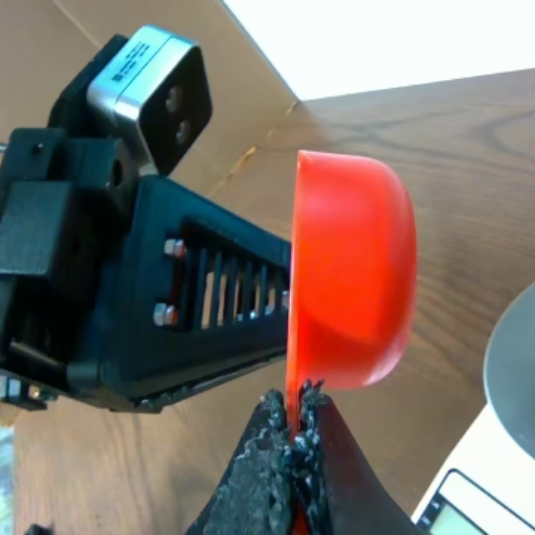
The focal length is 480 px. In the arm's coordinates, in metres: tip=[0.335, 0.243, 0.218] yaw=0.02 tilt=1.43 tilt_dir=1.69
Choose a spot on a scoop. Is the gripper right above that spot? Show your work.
Scoop: at (352, 217)
Spot straight below the gripper: below the picture
Error right in the picture ≈ 0.030 m
Error up in the picture ≈ 0.041 m
Picture right, in the arm's axes = (cos(yaw), sin(yaw)) = (cos(0.02), sin(0.02)) = (1.000, 0.020)
Picture up, in the arm's axes = (-sin(yaw), cos(yaw)) = (-0.020, 1.000)
Move = error right × picture right + error up × picture up = 0.030 × (1.000, 0.020) + 0.041 × (-0.020, 1.000) = (0.029, 0.042) m
Goal = tip + move = (0.335, 0.243) + (0.029, 0.042) = (0.364, 0.285) m
Distance to move = √(0.029² + 0.042²) = 0.051 m
Lined up (within 0.02 m)? 0.051 ≥ 0.02, so no
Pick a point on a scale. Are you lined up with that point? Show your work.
Scale: at (495, 495)
Spot straight below the gripper: below the picture
Error right in the picture ≈ -0.003 m
Error up in the picture ≈ 0.083 m
Picture right, in the arm's axes = (cos(yaw), sin(yaw)) = (cos(0.02), sin(0.02)) = (1.000, 0.020)
Picture up, in the arm's axes = (-sin(yaw), cos(yaw)) = (-0.020, 1.000)
Move = error right × picture right + error up × picture up = -0.003 × (1.000, 0.020) + 0.083 × (-0.020, 1.000) = (-0.005, 0.083) m
Goal = tip + move = (0.335, 0.243) + (-0.005, 0.083) = (0.330, 0.326) m
Distance to move = √((-0.005)² + 0.083²) = 0.083 m
Lined up (within 0.02 m)? 0.083 ≥ 0.02, so no
